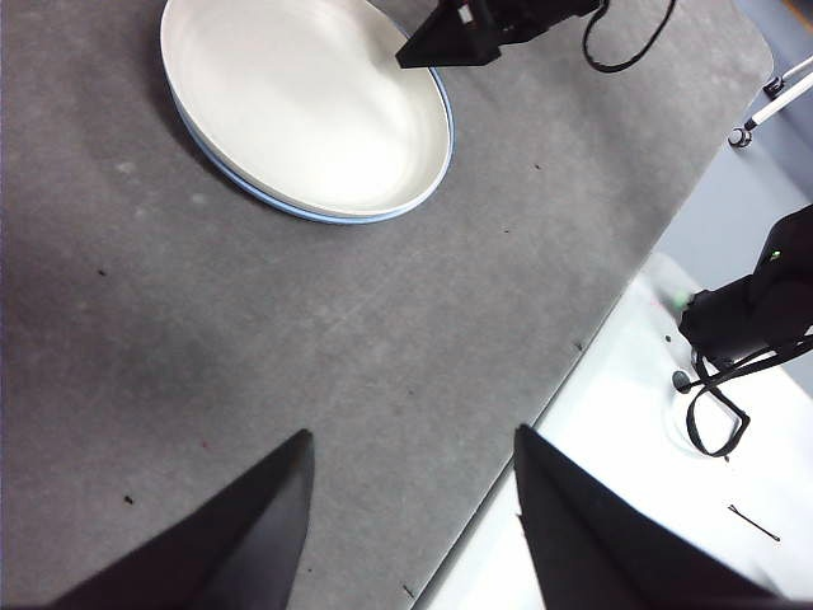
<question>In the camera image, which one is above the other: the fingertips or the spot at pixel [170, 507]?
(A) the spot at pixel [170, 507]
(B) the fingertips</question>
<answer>(B) the fingertips</answer>
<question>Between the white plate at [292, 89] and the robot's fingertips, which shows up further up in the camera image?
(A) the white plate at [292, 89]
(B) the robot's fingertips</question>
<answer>(A) the white plate at [292, 89]</answer>
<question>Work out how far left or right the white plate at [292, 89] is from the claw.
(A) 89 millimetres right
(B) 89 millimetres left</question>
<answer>(B) 89 millimetres left</answer>
